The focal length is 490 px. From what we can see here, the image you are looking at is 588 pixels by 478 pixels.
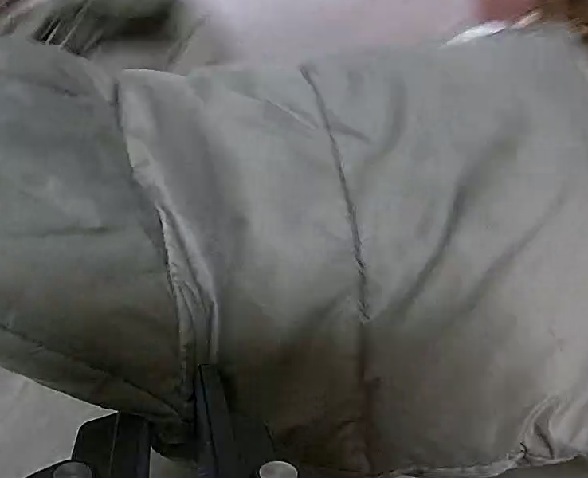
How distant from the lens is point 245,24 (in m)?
0.420

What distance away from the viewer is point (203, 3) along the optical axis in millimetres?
409

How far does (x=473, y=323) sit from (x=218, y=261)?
3.03 inches

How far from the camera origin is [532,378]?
13.5 centimetres

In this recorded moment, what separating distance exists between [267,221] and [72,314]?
0.061 m

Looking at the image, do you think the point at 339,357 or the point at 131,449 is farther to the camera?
the point at 339,357

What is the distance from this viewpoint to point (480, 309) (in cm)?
13.8

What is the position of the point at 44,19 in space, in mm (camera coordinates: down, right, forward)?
(-188, -197, 341)

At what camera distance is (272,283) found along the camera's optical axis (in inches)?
5.15

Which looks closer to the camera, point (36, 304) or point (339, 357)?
point (36, 304)

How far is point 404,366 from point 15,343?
0.105 m

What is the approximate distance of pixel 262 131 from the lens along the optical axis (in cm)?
14.0

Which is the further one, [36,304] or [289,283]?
[289,283]

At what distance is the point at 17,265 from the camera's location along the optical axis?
3.12 inches

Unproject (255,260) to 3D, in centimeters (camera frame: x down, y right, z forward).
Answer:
(0.6, -1.0, 12.9)

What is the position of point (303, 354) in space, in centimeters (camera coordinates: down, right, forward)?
(3.2, 0.3, 13.6)

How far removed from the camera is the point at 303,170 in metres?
0.138

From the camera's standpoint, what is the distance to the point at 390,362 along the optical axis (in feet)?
0.458

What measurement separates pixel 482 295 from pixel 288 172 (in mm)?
68

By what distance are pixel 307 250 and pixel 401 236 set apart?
27mm

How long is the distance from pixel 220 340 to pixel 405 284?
0.176ft
